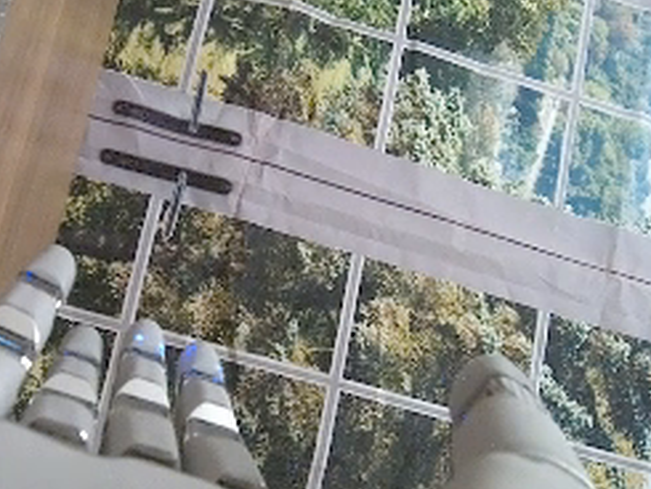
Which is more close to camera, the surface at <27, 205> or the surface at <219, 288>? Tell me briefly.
The surface at <27, 205> is closest.
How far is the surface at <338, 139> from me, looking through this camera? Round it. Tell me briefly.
Roughly 61 cm from the viewpoint.
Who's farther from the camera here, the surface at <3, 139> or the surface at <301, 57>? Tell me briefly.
The surface at <301, 57> is farther.
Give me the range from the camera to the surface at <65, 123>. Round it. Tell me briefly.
Its depth is about 46 cm.
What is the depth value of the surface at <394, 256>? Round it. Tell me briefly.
About 60 cm.
